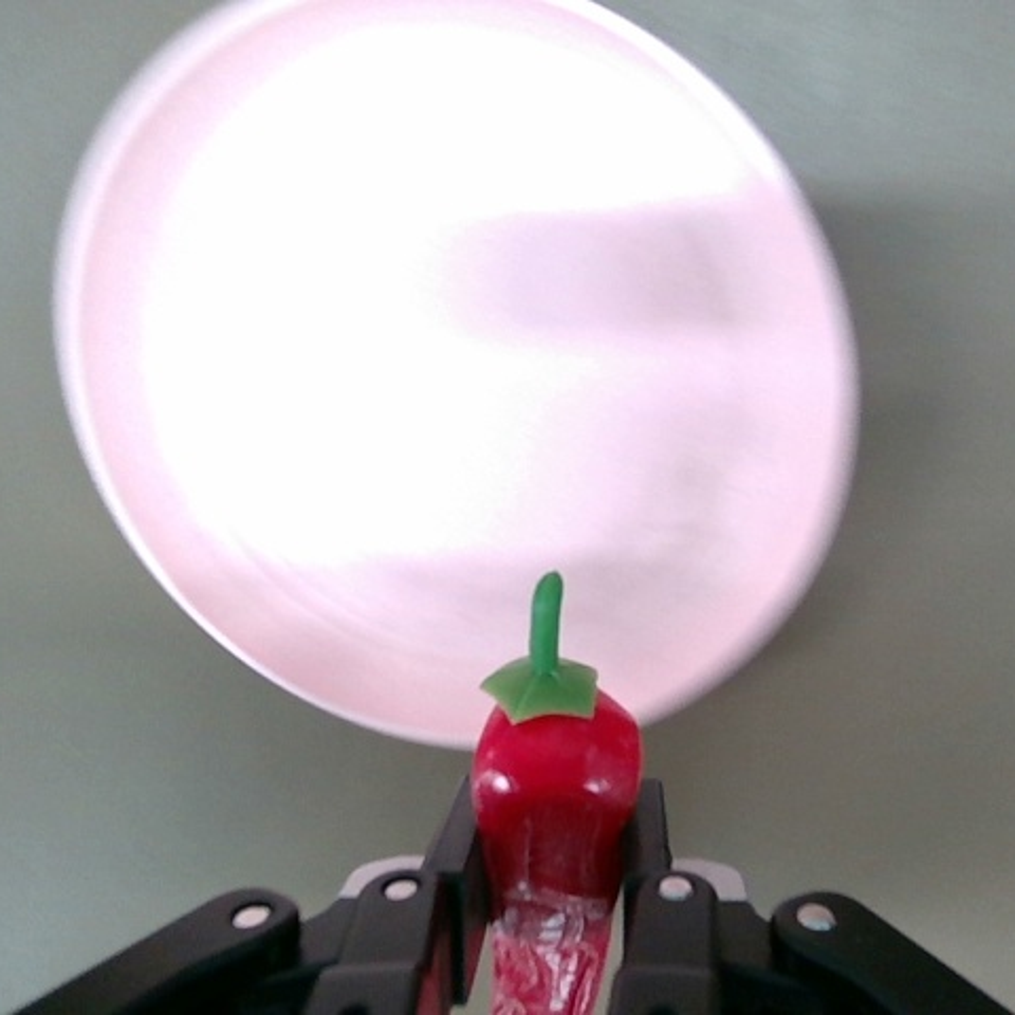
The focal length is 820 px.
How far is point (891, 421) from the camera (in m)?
0.219
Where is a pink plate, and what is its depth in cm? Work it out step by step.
Pixel: (449, 301)
Opposite edges: (62, 373), (853, 373)
Size in pixels = 853 - 62 = 791 px
Actual size ≈ 19.7 cm
Depth = focal length × actual size / size in pixels = 820 × 19.7 / 791 = 20.4 cm
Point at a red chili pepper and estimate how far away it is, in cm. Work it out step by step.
Pixel: (557, 751)
Opposite edges: (472, 787), (634, 807)
Size in pixels = √((634 - 472)² + (807 - 787)²) = 163 px
Actual size ≈ 2.7 cm
Depth = focal length × actual size / size in pixels = 820 × 2.7 / 163 = 13.6 cm
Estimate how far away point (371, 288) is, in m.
0.209
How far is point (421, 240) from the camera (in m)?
0.204
